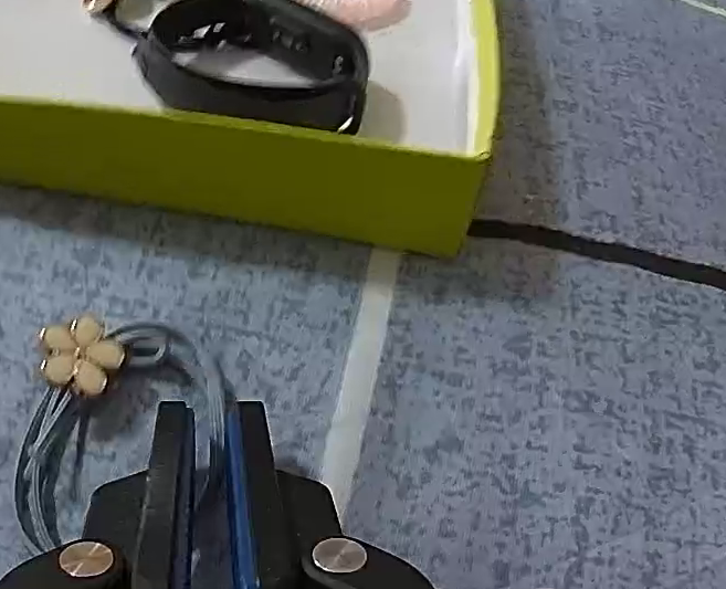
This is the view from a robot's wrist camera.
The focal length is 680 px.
point <621, 438> depth	141 millimeters
point <584, 519> camera depth	130 millimeters
depth reading for point <8, 428>	125 millimeters
